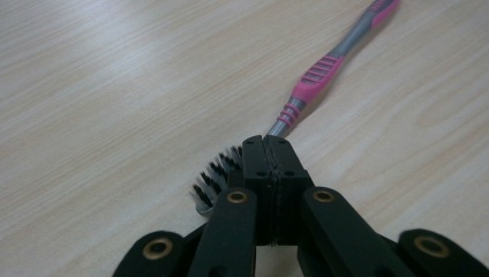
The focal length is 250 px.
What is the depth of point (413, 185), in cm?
10.6
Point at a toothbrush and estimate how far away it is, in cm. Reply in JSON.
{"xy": [318, 76], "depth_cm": 13.4}
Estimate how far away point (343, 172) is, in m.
0.112
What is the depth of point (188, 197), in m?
0.111
